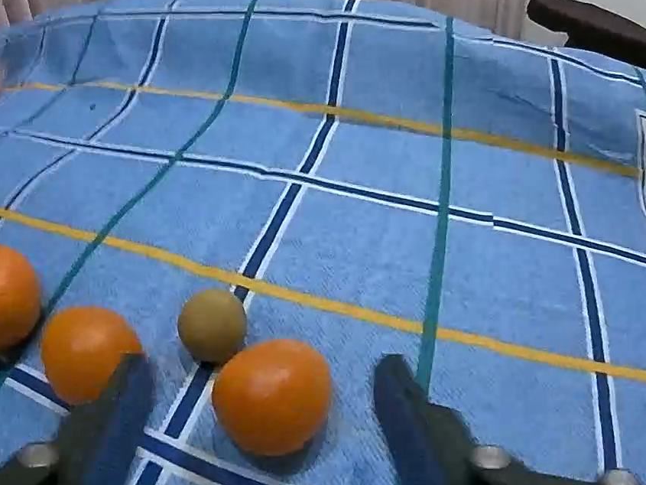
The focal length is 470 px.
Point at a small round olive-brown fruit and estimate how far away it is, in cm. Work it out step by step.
Location: (209, 320)
Edges: (211, 289), (211, 363)
Apparent size = 363 − 289 = 74 px
True size ≈ 2.7 cm
Depth = focal length × true size ÷ apparent size = 470 × 2.7 ÷ 74 = 17.1 cm
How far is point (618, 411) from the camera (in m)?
0.131
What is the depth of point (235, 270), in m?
0.202
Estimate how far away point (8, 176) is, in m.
0.275
